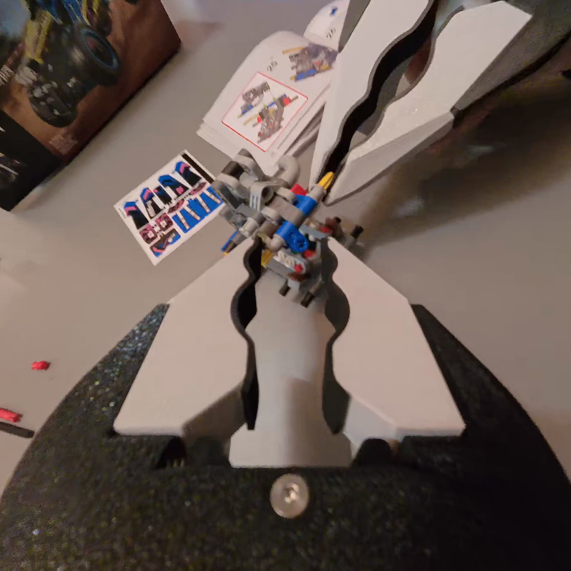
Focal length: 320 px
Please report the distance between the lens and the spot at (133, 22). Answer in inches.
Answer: It's 12.2 inches away.
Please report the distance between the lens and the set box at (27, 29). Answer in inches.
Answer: It's 10.1 inches away.
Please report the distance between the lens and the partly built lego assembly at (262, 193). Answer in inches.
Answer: It's 5.7 inches away.
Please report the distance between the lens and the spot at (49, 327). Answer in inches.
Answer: It's 9.4 inches away.
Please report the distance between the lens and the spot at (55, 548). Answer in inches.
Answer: It's 1.9 inches away.
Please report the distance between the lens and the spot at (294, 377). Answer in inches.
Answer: It's 7.0 inches away.
